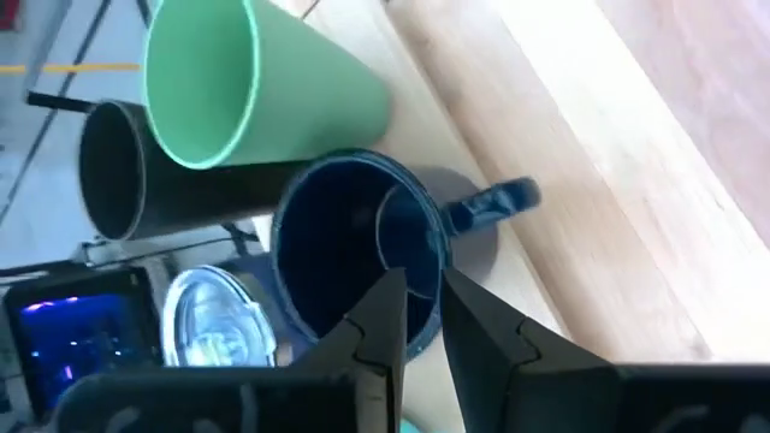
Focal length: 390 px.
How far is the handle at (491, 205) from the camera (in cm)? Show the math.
Real span ≈ 1.4 cm
Opposite edges: (485, 190), (497, 221)
Apparent span = √((497 − 485)² + (221 − 190)²) = 33 px
Depth = focal length × real span ÷ apparent span = 390 × 1.4 ÷ 33 = 16.5 cm
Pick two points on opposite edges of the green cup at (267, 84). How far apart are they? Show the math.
Real span ≈ 13.1 cm
Opposite edges: (143, 84), (384, 84)
Apparent span = 384 − 143 = 241 px
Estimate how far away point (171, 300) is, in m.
0.217
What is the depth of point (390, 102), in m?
0.249
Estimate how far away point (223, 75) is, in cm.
20.1
